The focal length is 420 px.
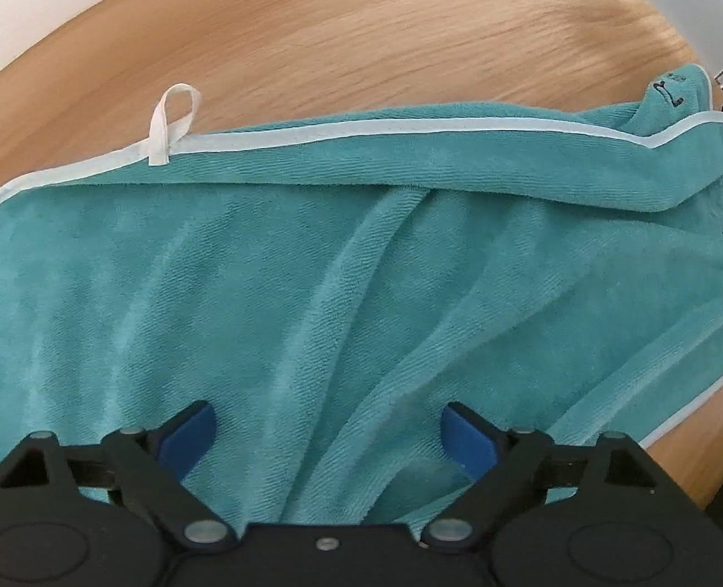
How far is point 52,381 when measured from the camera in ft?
0.509

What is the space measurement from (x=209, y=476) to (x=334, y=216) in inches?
4.70

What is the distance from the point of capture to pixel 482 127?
0.589 feet

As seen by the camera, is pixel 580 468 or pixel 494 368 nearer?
pixel 580 468

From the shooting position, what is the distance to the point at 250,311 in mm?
164

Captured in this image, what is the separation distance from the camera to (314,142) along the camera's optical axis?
0.573 feet

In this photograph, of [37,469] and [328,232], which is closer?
[37,469]

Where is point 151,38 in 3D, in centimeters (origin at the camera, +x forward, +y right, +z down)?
(20.1, -12.7, -16.1)

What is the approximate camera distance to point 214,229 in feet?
0.567

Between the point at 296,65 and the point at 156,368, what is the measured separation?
17.1cm

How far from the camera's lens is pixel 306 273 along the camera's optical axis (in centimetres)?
16.9

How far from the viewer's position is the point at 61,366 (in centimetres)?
15.8

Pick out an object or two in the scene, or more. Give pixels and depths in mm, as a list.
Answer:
- round wooden table [385, 25]: 214 mm

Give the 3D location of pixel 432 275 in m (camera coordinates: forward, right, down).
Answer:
(0.171, 0.029, -0.008)

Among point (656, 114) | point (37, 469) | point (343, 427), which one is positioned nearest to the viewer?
point (37, 469)

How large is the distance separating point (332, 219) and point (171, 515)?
5.44 inches

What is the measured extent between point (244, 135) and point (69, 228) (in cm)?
10.2

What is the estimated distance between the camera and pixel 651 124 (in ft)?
0.642
